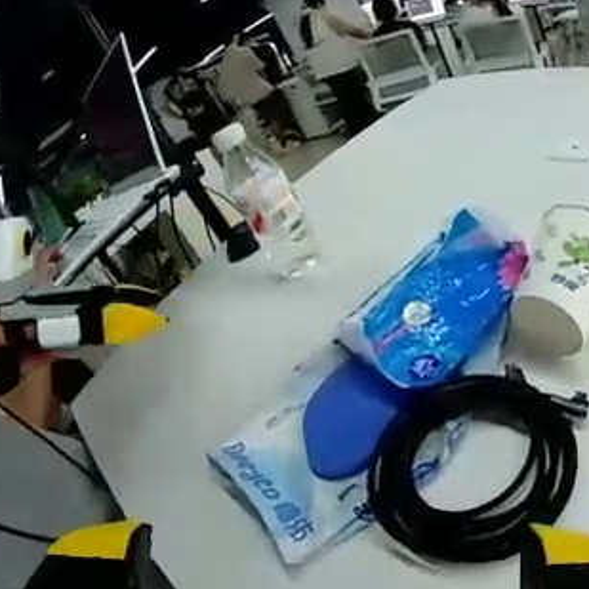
Does the bottle measure less than 1 inch from side to side? (yes/no)
Answer:
No
how far is the tissue pack seen at x=435, y=311 from the paper cup seen at x=584, y=258 in real life
Answer:
4.1 inches
What's the camera's distance to the paper cup?
Answer:
7.9 inches
